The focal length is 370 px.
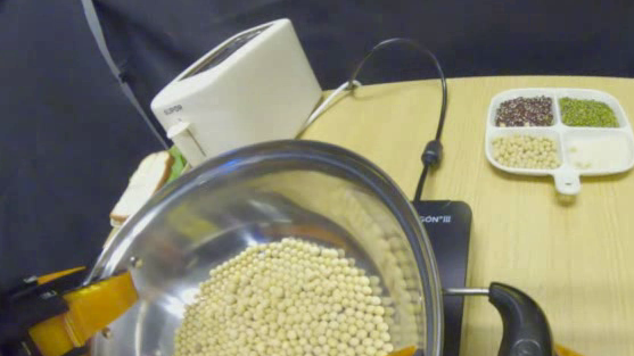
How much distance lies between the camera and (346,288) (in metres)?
0.219

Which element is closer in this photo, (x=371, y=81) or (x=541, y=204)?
(x=541, y=204)

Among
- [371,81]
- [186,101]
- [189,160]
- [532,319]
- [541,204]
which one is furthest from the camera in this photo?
[371,81]

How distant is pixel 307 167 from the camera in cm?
23.4

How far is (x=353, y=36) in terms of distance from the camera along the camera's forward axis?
23.14 inches

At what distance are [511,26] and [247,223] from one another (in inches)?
19.51

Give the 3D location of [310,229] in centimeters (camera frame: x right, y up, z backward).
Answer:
(-0.6, -4.0, -25.8)

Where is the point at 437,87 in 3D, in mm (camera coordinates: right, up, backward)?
(161, 149, -484)

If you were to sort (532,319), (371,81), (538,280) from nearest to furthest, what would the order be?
1. (532,319)
2. (538,280)
3. (371,81)

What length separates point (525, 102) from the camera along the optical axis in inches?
14.36

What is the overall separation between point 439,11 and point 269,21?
0.301 metres

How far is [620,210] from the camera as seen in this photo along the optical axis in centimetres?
23.0

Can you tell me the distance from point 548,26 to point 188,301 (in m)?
0.611

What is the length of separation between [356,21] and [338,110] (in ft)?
0.630

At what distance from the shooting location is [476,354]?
0.200 metres

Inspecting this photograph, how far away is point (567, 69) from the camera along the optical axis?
0.473 m

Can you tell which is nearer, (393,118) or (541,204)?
(541,204)

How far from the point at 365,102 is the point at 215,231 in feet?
1.040

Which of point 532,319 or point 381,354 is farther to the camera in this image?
point 381,354

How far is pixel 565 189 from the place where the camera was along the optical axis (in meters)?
0.252

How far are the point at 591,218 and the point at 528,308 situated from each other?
204 millimetres

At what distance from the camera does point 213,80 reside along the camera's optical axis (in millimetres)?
363

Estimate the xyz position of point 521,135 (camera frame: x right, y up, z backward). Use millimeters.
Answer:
(205, 54, -329)
